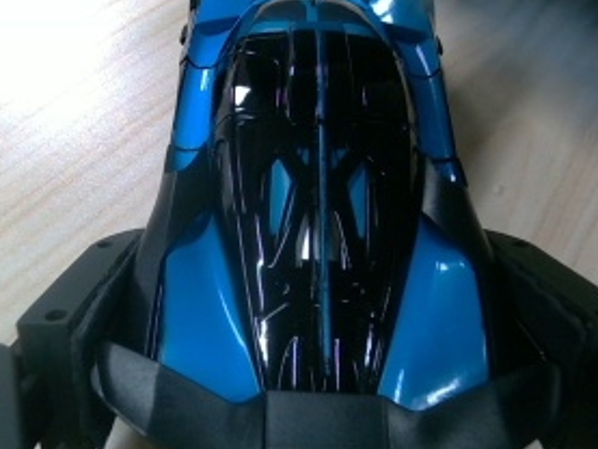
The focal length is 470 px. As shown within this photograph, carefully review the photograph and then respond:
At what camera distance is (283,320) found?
0.221ft

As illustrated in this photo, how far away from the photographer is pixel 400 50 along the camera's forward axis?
10.8cm

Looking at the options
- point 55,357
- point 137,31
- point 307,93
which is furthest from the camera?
point 137,31

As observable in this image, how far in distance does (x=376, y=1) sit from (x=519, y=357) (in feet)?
0.278

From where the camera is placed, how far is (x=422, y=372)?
0.066 metres

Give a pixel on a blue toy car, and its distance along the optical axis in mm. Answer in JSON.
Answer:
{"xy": [316, 188], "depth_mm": 75}

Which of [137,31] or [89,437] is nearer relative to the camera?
[89,437]

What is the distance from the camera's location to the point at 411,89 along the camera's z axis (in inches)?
4.06

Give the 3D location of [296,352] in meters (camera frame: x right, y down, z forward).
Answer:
(0.000, 0.018, 0.066)

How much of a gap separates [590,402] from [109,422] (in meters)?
0.069

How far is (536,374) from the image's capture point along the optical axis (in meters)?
0.064

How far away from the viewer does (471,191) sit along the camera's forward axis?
0.128m

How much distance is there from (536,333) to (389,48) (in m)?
0.059

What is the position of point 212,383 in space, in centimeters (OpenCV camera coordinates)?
(-1.2, 2.2, 6.3)

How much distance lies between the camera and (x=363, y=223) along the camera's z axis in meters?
0.074

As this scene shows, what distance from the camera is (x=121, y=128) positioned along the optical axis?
0.131 m

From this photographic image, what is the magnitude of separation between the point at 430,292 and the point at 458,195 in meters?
0.020

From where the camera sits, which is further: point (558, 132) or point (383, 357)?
point (558, 132)
